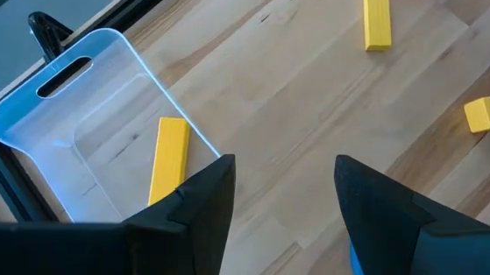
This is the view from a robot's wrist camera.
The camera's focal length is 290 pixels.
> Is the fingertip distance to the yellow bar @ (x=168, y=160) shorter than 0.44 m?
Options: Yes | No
Yes
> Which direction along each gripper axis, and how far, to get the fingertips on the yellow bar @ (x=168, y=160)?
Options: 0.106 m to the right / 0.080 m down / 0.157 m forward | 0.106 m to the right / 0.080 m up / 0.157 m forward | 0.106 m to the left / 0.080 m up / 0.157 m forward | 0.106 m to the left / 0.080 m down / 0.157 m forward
0.106 m to the left / 0.080 m down / 0.157 m forward
